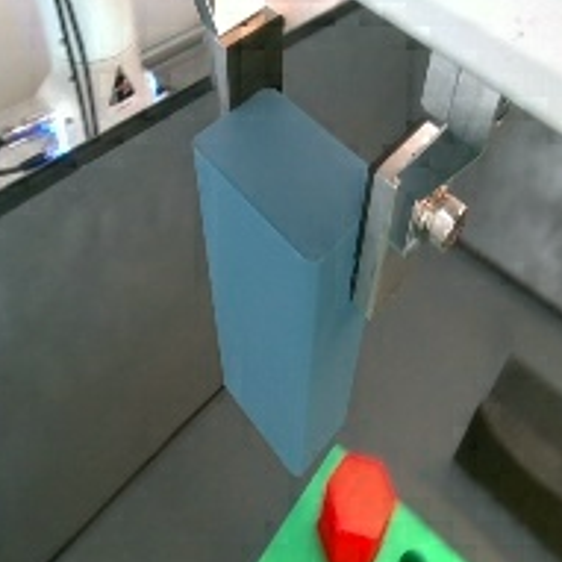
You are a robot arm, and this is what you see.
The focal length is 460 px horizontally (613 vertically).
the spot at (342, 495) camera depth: 321 millimetres.
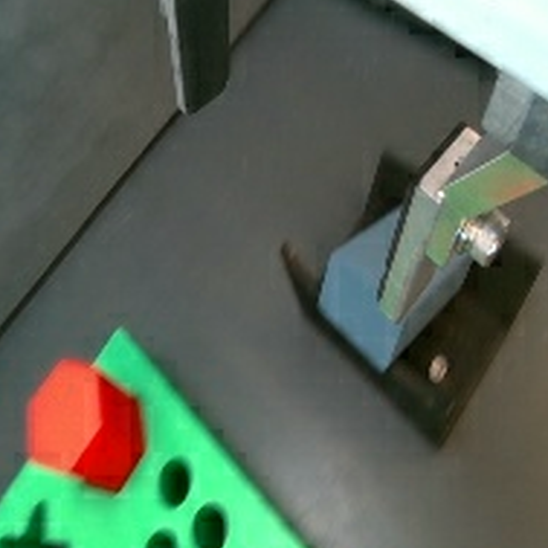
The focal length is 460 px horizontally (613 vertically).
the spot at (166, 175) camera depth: 431 millimetres.
